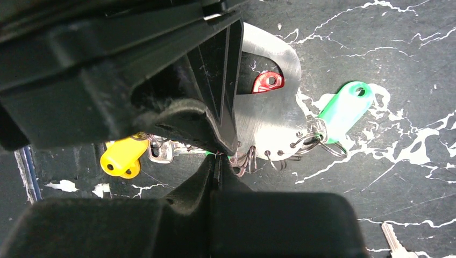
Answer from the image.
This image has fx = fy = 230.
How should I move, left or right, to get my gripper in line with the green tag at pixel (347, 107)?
Right.
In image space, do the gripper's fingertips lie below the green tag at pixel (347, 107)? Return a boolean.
True.
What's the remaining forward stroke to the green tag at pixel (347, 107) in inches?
1.3 inches.
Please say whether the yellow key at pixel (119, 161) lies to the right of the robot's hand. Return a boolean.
False
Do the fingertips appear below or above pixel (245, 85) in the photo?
Below.
